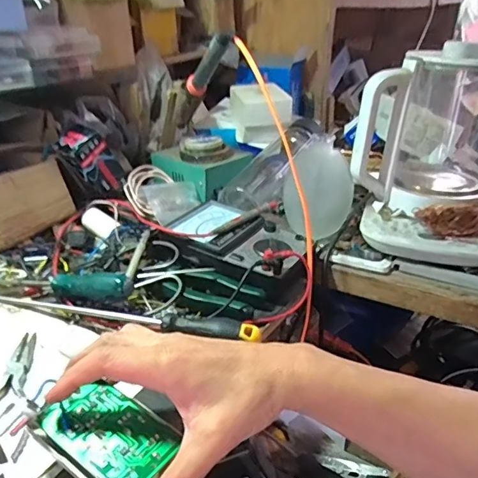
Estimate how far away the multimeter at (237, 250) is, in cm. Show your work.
Edges: (177, 219), (300, 275)
Actual span ≈ 16.5 cm
Span in the image = √((300 − 177)² + (275 − 219)²) = 135 px
Focal length ≈ 480 px
Distance = focal length × actual span / span in the image = 480 × 16.5 / 135 = 58.7 cm
